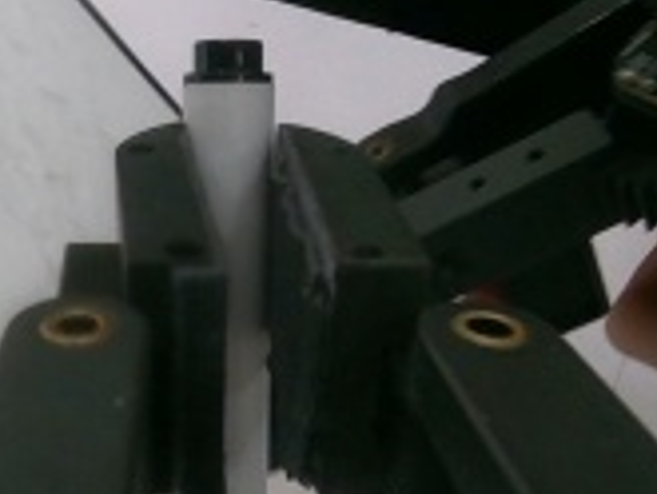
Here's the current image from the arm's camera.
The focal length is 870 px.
<question>Report the depth value at the white marker located at (228, 105). [millimetres]</question>
<answer>107 millimeters.</answer>
<question>delta depth pixel (81, 173) vs pixel (428, 476) in millimetres?</question>
<answer>159 millimeters.</answer>
<question>how far is it pixel (535, 460) to the white marker located at (228, 105)
[millimetres]</question>
<answer>59 millimeters.</answer>
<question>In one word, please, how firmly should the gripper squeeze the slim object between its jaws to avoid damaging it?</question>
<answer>Gently</answer>
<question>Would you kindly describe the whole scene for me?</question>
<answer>Two dark gripper jaws are on either side of a slim white object with a black top, which resembles a marker. More dark mechanical parts are on the right, and what looks like part of a fingertip shows at the right edge. The background is mostly pale, with some dark areas.</answer>
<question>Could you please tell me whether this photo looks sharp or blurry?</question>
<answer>The photo looks rather soft and blurry, with little fine detail.</answer>
